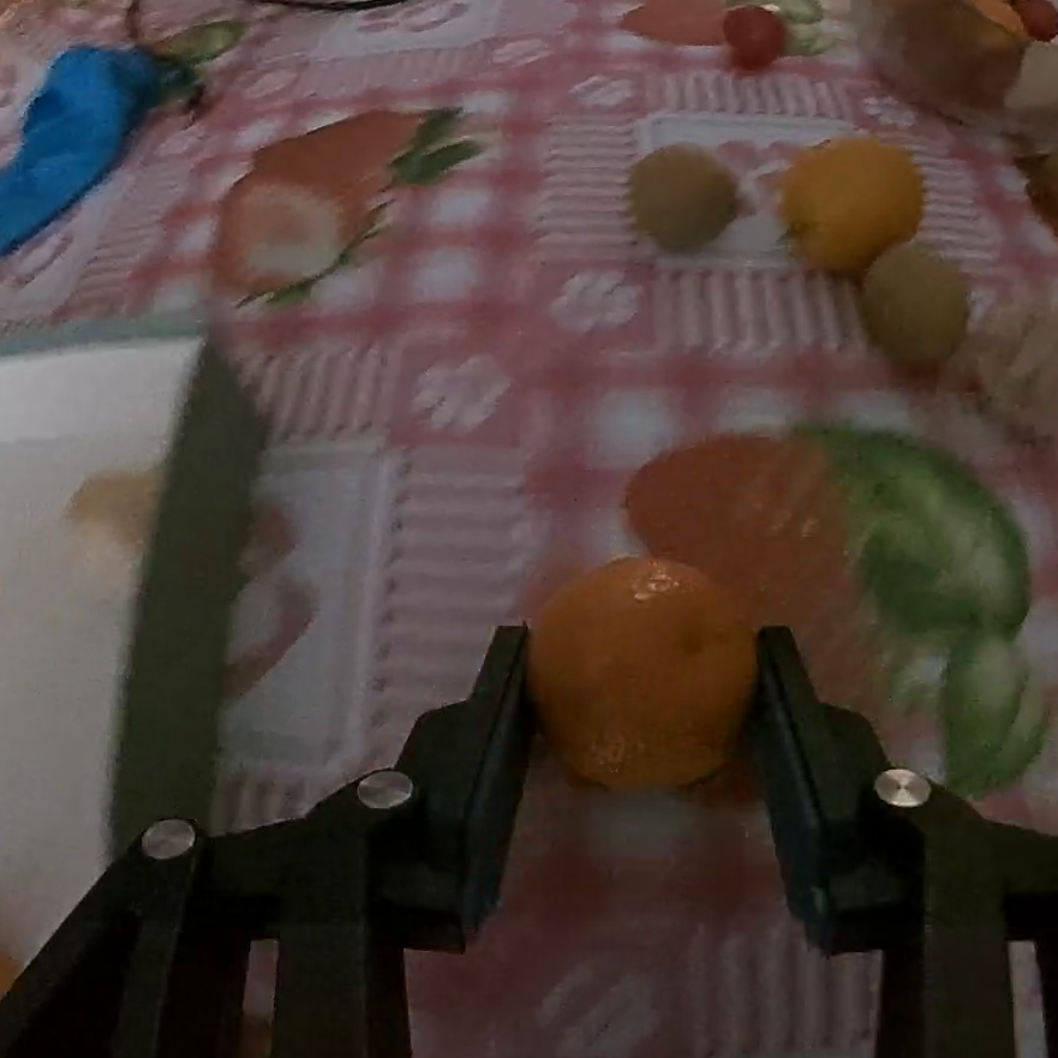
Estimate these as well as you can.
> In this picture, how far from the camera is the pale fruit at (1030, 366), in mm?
164 millimetres, roughly.
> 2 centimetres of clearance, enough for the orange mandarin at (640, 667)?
No.
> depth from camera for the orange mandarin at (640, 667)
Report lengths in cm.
Close to 9.6 centimetres.
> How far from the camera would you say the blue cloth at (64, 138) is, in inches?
7.8 inches or so.
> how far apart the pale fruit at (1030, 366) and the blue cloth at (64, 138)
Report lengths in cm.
33.4 centimetres
